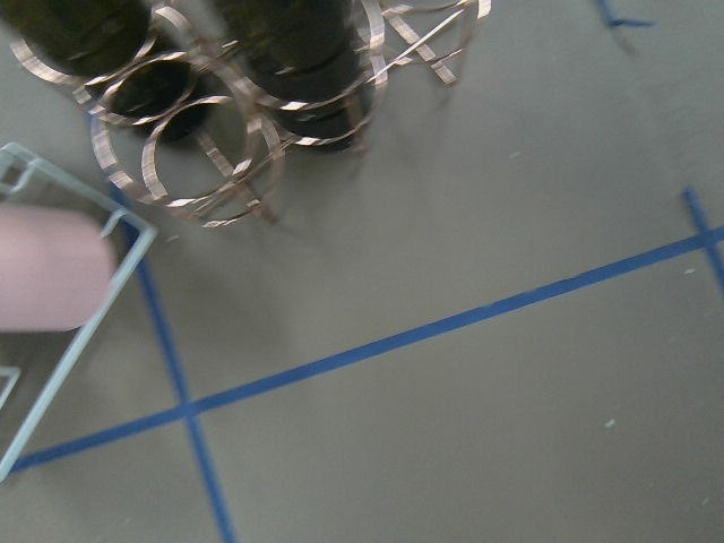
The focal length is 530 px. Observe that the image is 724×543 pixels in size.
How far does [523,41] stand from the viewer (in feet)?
1.283

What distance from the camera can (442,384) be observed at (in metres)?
0.370

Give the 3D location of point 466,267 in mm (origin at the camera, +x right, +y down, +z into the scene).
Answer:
(75, -5, 377)

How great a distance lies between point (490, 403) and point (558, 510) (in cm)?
8.5

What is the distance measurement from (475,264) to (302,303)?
5.02 inches

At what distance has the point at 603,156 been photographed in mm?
381

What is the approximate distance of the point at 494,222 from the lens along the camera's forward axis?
0.379 meters

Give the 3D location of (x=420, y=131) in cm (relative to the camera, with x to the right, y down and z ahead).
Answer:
(4.3, -10.5, 38.8)

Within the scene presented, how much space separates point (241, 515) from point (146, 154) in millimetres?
270

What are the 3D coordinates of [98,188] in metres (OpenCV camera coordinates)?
(-0.197, -0.065, 0.393)

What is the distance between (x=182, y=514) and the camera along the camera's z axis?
36.9cm

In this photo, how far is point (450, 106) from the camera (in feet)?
1.275

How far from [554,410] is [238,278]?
9.54 inches

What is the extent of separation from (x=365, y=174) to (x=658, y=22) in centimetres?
24.6

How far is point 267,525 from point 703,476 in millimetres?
301

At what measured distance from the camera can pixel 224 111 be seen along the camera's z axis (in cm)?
39.4

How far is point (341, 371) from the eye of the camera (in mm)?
374

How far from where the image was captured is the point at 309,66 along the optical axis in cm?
28.5
